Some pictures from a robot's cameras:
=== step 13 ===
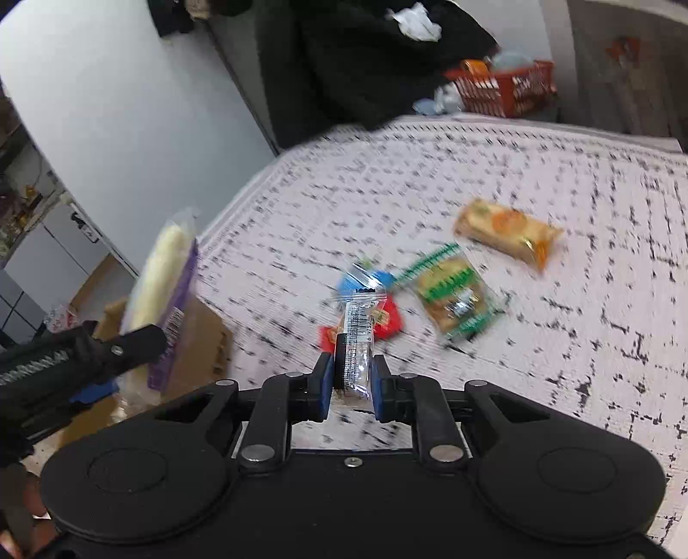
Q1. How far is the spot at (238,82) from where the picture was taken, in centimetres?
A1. 123.6

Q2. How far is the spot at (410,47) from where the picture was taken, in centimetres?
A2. 45.5

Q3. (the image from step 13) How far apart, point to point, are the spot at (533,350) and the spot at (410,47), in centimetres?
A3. 54.0

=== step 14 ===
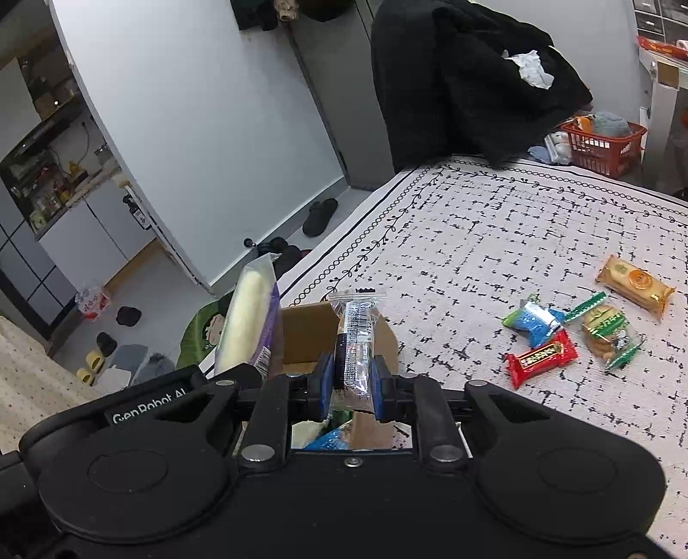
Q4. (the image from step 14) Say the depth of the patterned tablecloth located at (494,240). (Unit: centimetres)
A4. 39.4

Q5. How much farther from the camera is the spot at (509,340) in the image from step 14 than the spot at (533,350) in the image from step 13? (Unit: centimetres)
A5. 11.0

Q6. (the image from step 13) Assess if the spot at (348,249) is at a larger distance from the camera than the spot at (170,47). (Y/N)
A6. N

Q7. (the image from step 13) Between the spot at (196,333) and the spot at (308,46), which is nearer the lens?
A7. spot at (196,333)

